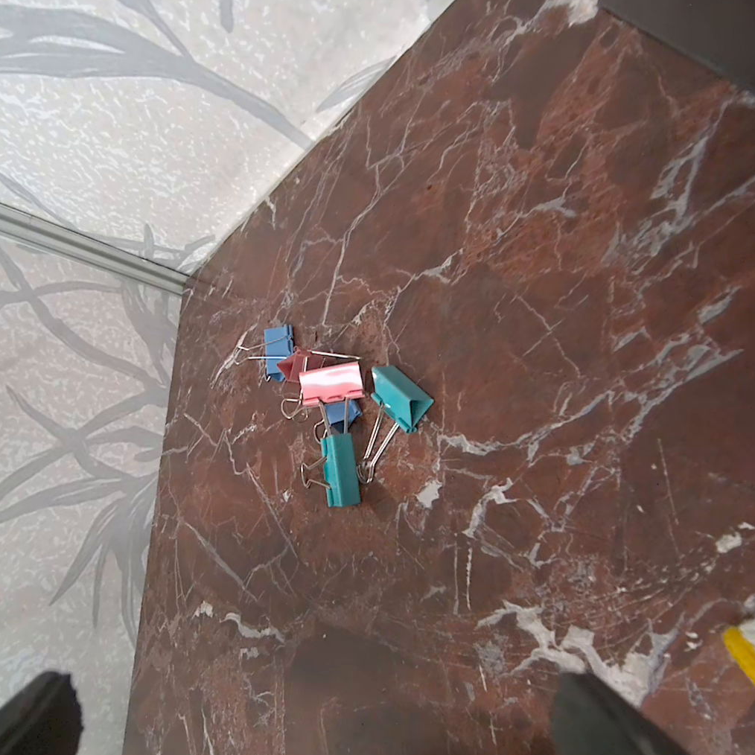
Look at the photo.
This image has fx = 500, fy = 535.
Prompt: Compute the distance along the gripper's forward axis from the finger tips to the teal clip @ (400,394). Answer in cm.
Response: I'd say 24.8 centimetres.

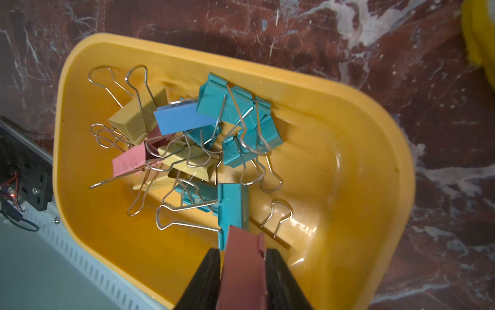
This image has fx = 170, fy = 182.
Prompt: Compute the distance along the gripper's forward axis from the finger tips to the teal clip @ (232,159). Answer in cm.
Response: I'd say 6.9 centimetres.

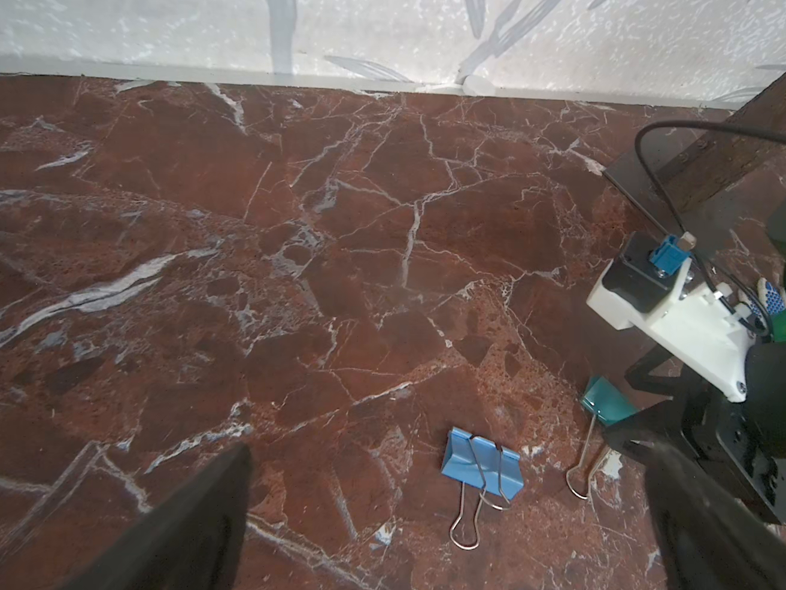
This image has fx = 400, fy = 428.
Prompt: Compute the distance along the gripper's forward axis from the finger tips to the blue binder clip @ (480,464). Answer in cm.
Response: I'd say 10.8 centimetres.

